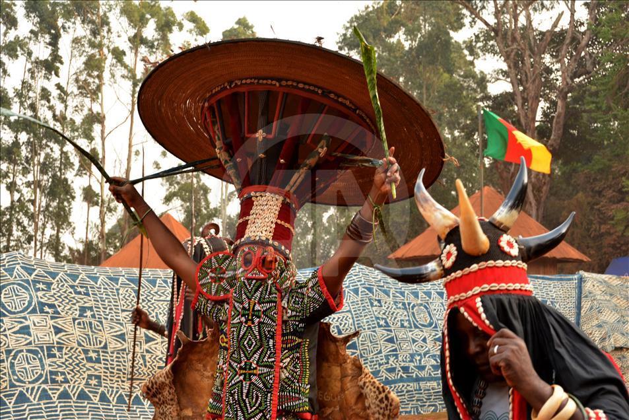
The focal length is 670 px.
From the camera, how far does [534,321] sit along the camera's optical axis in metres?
2.37

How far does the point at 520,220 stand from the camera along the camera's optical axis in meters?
17.1

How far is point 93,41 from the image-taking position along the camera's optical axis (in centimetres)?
2838

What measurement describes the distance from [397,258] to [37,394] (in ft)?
38.9

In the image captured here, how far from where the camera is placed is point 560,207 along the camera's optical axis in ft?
93.5

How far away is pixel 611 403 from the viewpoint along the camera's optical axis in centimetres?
212

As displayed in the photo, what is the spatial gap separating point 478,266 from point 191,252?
256 centimetres

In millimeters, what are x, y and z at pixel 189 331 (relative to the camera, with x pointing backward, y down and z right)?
(-5629, 1022, -1047)

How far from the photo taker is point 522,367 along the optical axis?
2.09m

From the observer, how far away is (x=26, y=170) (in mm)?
29344

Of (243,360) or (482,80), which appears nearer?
(243,360)

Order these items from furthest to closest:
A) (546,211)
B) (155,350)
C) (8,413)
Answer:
(546,211) → (155,350) → (8,413)

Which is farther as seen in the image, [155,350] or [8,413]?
[155,350]

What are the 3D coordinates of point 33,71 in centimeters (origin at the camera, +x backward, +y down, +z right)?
(-2903, -599, -1215)

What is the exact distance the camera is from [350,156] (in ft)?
11.4

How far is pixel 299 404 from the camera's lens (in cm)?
329

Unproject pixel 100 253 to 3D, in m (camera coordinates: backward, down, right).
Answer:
(-28.47, 1.84, -9.08)

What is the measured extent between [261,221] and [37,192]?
28.6 m

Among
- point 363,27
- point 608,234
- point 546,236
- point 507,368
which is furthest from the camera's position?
point 363,27

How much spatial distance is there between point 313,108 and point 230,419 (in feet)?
5.47

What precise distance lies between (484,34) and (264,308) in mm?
28292

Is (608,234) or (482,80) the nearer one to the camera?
(608,234)

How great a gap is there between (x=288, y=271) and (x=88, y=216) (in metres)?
27.9
